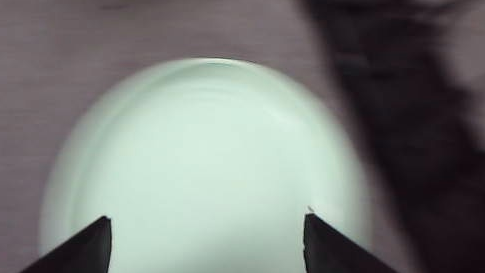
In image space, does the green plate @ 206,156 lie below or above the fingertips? above
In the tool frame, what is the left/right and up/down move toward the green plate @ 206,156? 0.1 cm to the left, 6.3 cm down
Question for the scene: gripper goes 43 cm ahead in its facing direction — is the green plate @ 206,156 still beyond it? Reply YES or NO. NO
